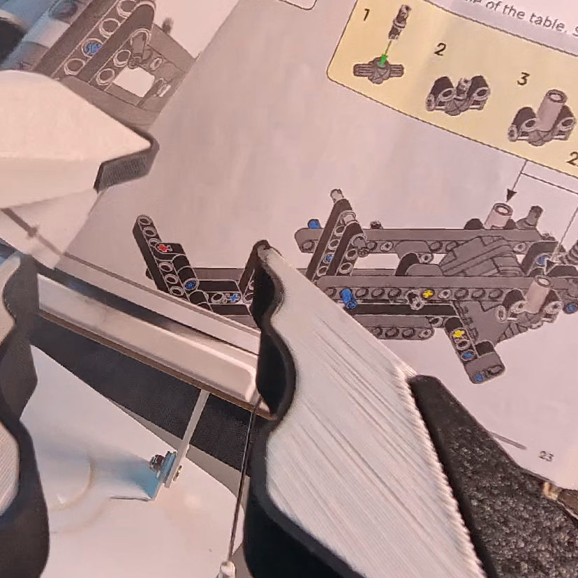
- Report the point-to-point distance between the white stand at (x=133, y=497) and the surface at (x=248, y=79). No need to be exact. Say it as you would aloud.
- Ten inches.
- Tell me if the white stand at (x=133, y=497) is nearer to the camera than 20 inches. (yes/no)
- Yes.
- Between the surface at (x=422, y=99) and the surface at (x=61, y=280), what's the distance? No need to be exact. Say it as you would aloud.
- Five inches.
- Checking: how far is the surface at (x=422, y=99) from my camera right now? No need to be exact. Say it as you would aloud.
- Eight inches.
